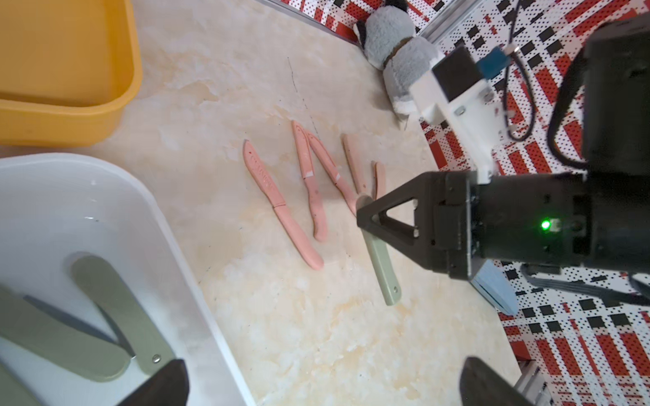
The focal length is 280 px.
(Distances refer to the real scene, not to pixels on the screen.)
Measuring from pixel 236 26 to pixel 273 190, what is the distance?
0.813 ft

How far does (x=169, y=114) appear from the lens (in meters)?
0.302

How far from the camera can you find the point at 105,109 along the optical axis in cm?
20.2

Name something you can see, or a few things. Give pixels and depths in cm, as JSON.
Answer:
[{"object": "white storage box", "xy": [130, 237], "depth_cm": 23.2}]

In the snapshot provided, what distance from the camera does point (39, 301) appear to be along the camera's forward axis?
0.624 feet

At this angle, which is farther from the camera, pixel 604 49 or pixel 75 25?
pixel 75 25

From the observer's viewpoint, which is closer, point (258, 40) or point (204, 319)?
point (204, 319)

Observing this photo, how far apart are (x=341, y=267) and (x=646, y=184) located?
0.279 m

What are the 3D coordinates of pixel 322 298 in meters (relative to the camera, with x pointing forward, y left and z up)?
(0.334, 0.003, -0.106)

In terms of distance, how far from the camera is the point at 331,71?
1.741ft

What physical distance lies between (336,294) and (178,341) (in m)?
0.180

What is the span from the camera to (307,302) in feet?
1.046

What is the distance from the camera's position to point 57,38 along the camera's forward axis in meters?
0.260

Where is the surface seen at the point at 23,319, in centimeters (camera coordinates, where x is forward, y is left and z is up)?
(17.9, 19.6, -7.1)

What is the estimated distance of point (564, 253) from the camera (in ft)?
0.541

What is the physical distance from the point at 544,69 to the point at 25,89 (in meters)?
0.776

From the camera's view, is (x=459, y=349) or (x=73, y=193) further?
(x=459, y=349)

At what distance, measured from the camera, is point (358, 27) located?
0.618m
